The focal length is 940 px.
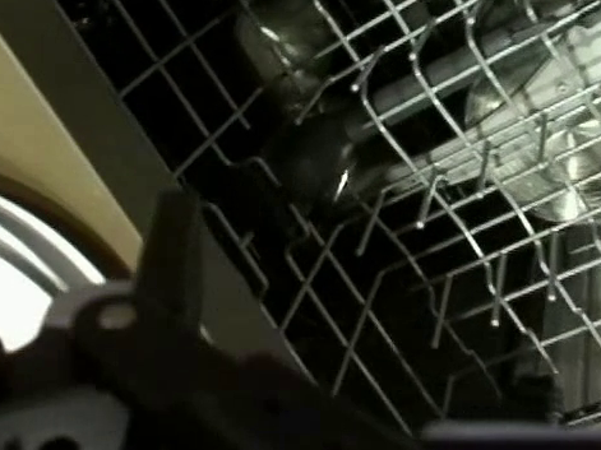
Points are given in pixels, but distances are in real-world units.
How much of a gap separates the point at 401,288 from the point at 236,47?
219 mm

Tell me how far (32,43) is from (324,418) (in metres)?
0.287

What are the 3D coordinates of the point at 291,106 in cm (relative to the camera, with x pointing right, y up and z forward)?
(-0.7, 8.7, 67.9)

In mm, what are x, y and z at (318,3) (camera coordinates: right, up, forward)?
(12, 159, 657)

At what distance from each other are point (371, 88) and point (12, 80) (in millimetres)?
361

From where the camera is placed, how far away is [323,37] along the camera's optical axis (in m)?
0.682

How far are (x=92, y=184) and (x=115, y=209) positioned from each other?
0.043 feet

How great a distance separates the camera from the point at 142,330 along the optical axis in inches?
4.49

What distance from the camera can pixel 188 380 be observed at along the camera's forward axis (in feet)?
0.324

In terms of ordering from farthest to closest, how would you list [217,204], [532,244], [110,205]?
[532,244] → [217,204] → [110,205]

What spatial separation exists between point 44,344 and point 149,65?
0.508m

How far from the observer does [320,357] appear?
23.72 inches

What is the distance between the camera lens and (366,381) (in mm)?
637

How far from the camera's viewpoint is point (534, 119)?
0.629 metres

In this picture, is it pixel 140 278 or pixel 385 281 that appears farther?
pixel 385 281

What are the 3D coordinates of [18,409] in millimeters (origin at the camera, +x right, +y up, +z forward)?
(-33, -21, 111)

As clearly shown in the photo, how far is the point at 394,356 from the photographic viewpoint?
67.9cm

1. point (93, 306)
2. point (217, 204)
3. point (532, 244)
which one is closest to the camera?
point (93, 306)

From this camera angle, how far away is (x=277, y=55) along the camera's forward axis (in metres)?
0.687

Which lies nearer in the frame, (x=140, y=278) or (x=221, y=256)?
(x=140, y=278)

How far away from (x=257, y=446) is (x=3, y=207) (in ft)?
0.957

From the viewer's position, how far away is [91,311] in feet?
0.383

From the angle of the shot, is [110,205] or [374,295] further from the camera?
[374,295]
